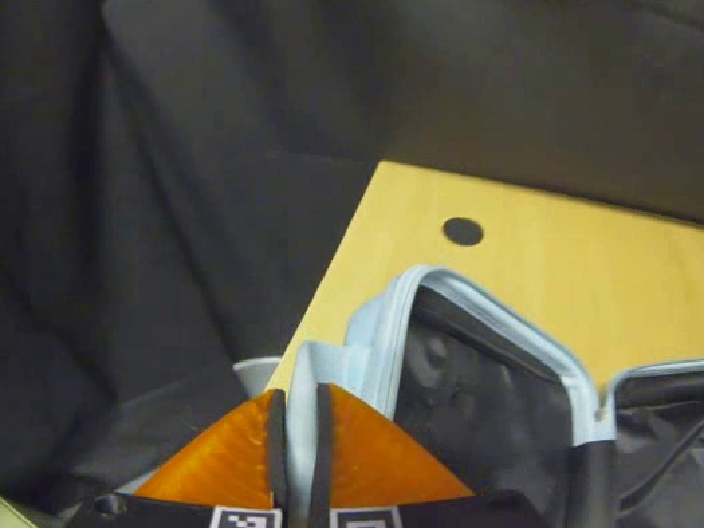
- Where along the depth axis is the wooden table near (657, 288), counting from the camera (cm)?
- Somewhere near 41.7 centimetres.
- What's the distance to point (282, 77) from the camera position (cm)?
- The camera is 51.2 centimetres from point (282, 77).
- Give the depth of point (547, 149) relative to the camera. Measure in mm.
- Around 500 millimetres.
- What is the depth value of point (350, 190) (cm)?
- 65.7 centimetres or so.
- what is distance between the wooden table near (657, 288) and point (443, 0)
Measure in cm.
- Close to 44.6 centimetres.
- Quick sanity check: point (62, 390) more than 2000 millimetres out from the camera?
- No
